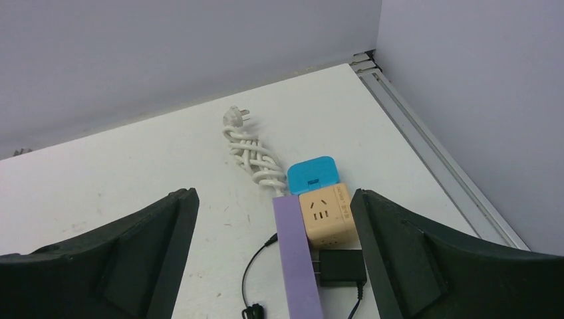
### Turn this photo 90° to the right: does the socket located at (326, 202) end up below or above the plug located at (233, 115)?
below

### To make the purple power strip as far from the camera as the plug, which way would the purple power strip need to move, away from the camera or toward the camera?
away from the camera

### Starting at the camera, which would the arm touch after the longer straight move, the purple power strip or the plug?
the plug

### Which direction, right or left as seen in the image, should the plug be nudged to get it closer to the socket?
right

